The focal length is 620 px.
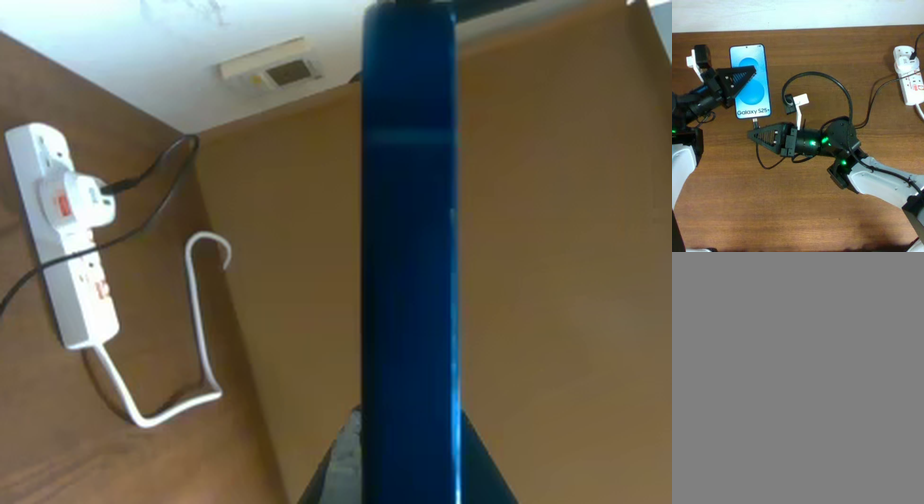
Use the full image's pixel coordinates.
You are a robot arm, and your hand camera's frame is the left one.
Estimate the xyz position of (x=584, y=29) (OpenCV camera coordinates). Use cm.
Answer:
(40.3, -36.3, 94.4)

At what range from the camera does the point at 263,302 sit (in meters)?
1.03

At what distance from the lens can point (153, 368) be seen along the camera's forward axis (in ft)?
2.36

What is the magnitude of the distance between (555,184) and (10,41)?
733 mm

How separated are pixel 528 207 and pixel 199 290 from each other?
51.0 centimetres

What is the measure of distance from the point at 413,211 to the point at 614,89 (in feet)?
3.27

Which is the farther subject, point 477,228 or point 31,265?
point 477,228

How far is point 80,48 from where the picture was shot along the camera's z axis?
689 millimetres

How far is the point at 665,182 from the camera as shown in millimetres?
901

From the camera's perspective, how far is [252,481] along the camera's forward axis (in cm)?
89.4

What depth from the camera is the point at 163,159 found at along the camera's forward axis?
3.019 ft

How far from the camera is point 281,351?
102.0cm

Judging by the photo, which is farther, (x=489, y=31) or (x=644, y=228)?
(x=489, y=31)

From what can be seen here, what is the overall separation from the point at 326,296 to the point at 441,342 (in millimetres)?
946

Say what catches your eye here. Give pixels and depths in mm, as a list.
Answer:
- phone (410, 220): 68 mm

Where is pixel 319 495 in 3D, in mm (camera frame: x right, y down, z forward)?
(-2, 26, 69)

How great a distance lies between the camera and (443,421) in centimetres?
6.7

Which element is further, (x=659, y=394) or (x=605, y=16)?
(x=605, y=16)
